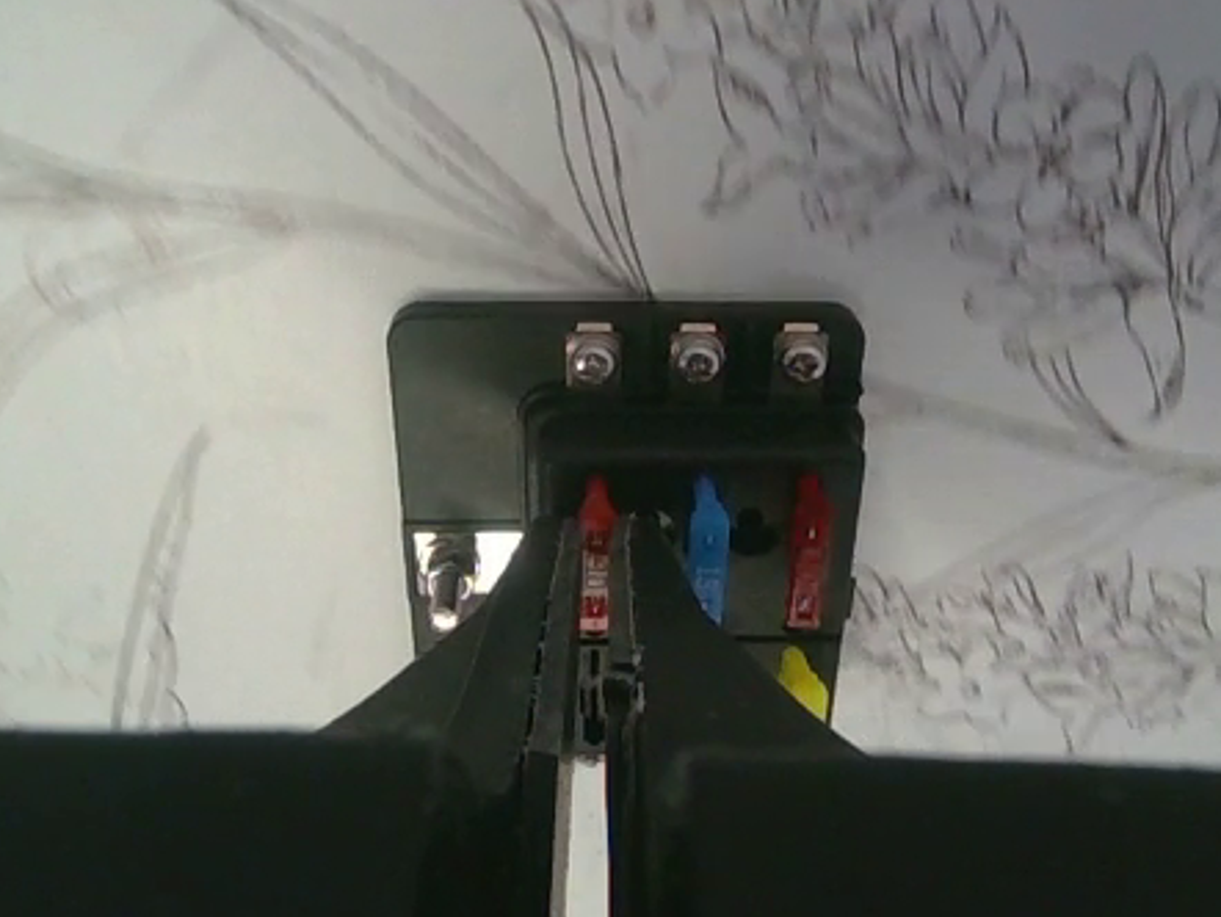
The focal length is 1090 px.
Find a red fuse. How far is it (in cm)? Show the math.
Location: (808, 567)
Endpoints: (802, 629), (816, 475)
Span in pixels = sqrt((816 - 802)**2 + (629 - 475)**2) = 155 px
Real span ~ 2.4 cm
Depth = focal length * real span / span in pixels = 1090 * 2.4 / 155 = 16.9 cm
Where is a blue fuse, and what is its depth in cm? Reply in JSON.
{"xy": [711, 526], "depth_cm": 14.8}
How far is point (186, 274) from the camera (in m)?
0.159
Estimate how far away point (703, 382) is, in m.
0.159
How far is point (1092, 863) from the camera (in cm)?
3.2
